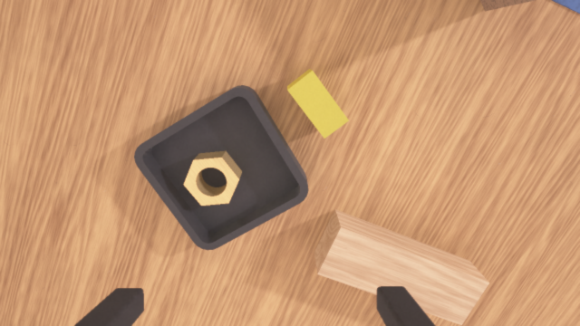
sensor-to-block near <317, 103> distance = 258 mm
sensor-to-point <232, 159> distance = 298 mm
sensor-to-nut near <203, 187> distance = 295 mm
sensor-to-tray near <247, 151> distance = 298 mm
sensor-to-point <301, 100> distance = 258 mm
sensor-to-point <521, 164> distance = 307 mm
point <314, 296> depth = 343 mm
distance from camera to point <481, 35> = 277 mm
